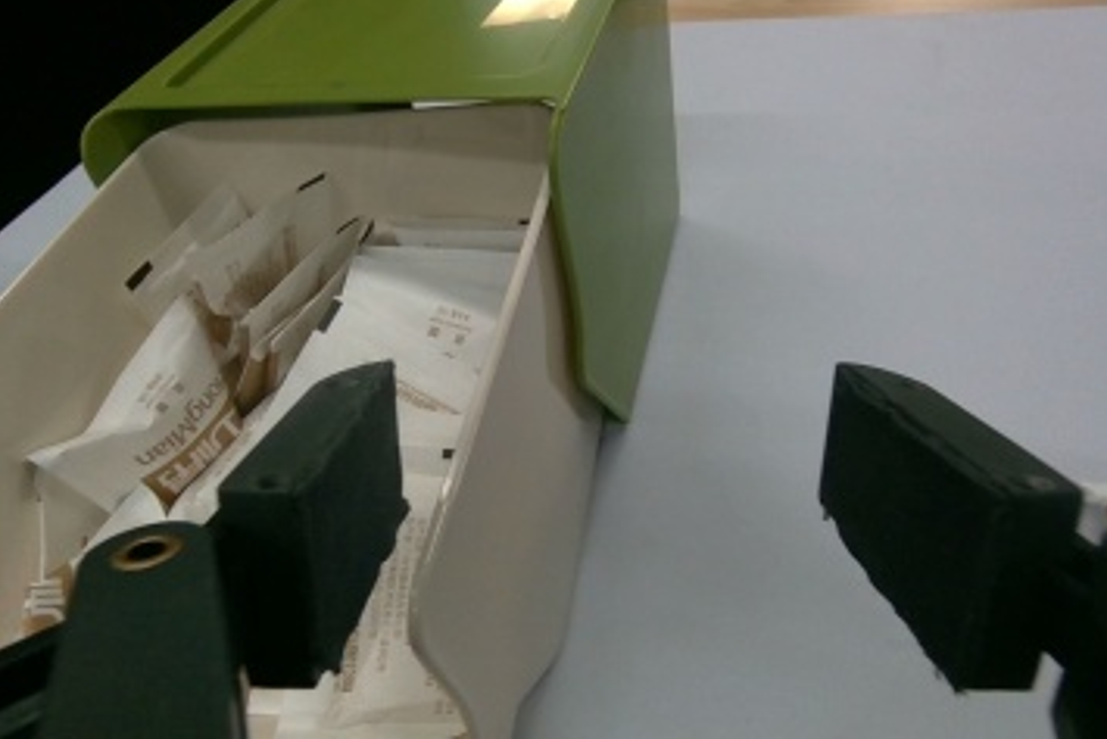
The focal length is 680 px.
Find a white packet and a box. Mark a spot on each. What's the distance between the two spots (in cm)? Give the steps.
White packet: at (166, 425), depth ≈ 18.9 cm
Box: at (294, 91), depth ≈ 17.5 cm
Gap in the image plane ≈ 9.7 cm
Depth gap = 18.9 - 17.5 = 1.4 cm
Distance = √(gap in the image plane² + depth gap²) = √(9.7² + 1.4²) = 9.8 cm
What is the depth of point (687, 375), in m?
0.253
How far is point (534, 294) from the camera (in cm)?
14.3
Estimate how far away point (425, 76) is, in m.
0.169
